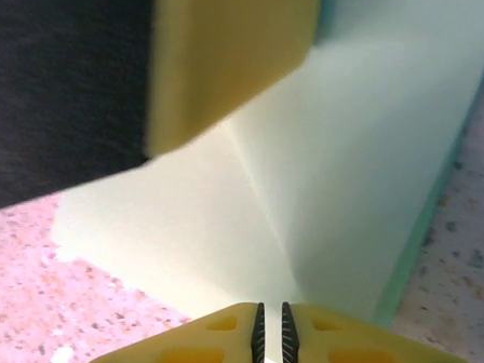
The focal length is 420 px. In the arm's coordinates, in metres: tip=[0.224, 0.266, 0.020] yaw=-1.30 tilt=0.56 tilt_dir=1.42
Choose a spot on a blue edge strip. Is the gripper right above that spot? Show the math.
Blue edge strip: at (393, 291)
Where the gripper would land: (290, 305)
Gap right in the image ~ 0.022 m
Gap up in the image ~ 0.007 m
Image right, in the arm's axes = (cos(yaw), sin(yaw)) = (cos(-1.30), sin(-1.30)) = (0.267, -0.964)
Image up, in the arm's axes = (-sin(yaw), cos(yaw)) = (0.964, 0.267)
Move = gap right * image right + gap up * image up = 0.022 * (0.267, -0.964) + 0.007 * (0.964, 0.267) = (0.013, -0.019) m
Target = tip + move = (0.224, 0.266) + (0.013, -0.019) = (0.237, 0.247) m
Distance to move = sqrt(0.013**2 + (-0.019)**2) = 0.023 m
Lined up (within 0.02 m)? 0.023 >= 0.02, so no
